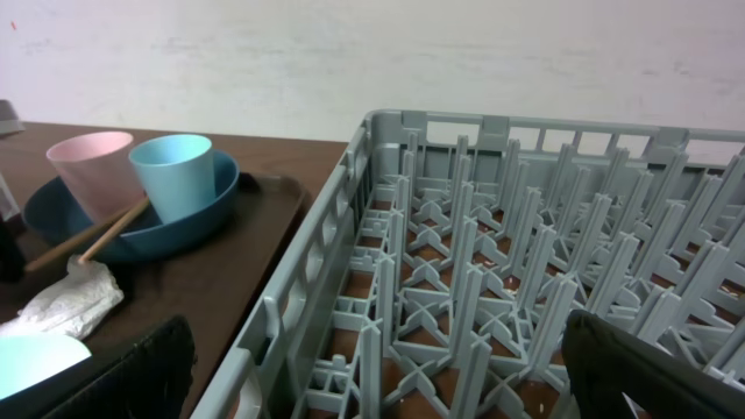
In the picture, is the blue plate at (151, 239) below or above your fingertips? Above
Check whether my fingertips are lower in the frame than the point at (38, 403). No
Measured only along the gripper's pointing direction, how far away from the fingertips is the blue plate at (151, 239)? Around 22 cm
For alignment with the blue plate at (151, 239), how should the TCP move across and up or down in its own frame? 20 cm to the left, then 9 cm down
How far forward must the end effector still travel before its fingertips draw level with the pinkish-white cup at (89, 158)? Around 26 cm
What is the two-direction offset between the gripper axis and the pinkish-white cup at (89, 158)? 26 cm to the left, then 3 cm down
